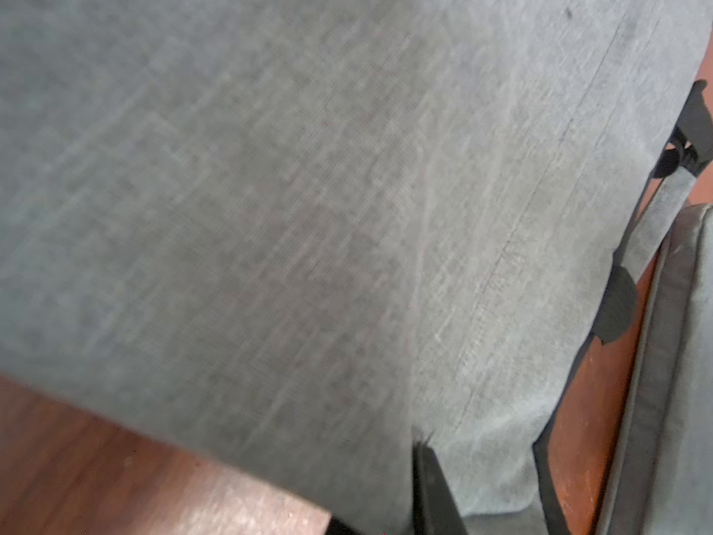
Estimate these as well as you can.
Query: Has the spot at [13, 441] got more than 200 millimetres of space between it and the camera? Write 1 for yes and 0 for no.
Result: 0
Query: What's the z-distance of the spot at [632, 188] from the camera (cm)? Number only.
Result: 16.5
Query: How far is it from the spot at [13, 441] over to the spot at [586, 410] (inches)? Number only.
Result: 9.9
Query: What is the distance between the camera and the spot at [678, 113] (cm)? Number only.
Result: 17.0
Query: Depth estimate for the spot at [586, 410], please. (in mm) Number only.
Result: 200
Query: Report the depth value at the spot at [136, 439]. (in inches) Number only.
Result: 4.1
